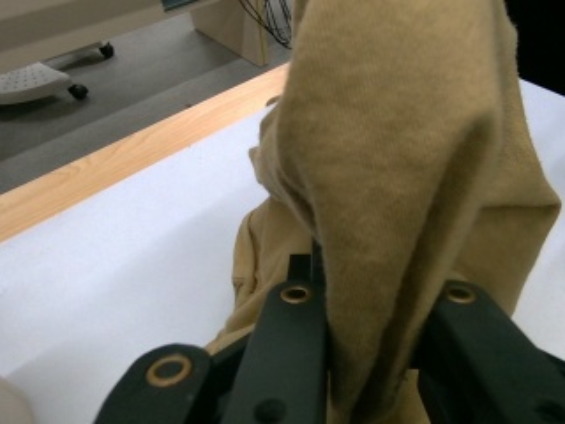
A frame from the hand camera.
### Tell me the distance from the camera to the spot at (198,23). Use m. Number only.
1.98

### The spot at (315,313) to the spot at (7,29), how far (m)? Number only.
1.44

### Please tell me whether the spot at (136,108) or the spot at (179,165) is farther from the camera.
spot at (136,108)

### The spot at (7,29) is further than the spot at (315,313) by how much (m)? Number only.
1.09

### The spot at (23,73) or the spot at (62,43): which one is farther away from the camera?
spot at (23,73)

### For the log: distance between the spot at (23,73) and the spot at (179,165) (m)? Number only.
1.58

